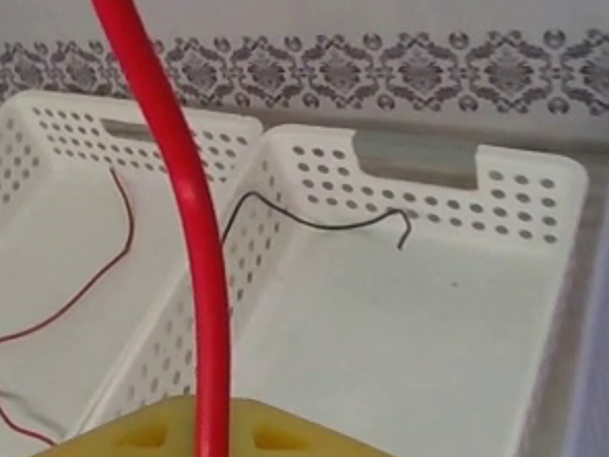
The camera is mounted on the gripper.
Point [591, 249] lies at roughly 52 cm from the camera.
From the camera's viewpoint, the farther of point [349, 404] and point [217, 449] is point [349, 404].
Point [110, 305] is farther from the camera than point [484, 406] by 11 cm.
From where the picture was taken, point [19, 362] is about 58 cm away.
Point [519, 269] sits 53 cm from the camera.
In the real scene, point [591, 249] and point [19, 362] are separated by 39 cm, point to point.
